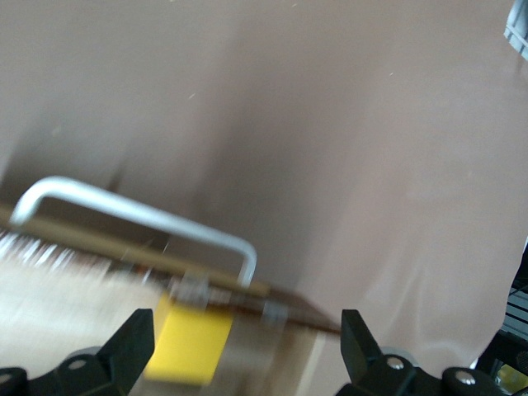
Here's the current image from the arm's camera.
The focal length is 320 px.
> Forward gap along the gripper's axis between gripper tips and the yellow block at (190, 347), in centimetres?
About 8.0 centimetres along the axis.
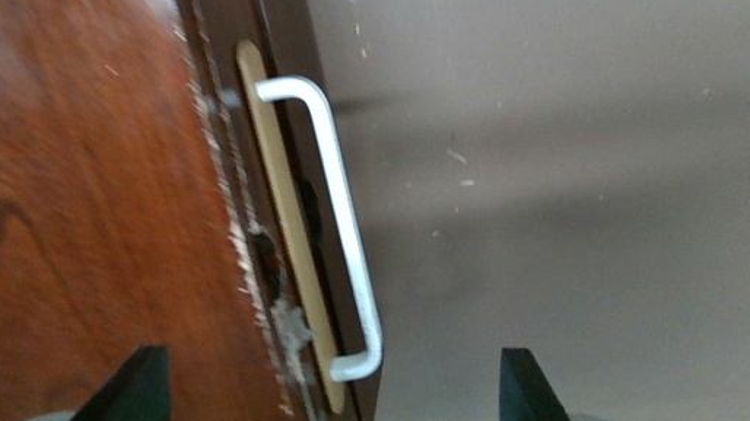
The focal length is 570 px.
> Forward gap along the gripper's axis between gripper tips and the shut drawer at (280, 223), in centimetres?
About 11.5 centimetres along the axis.
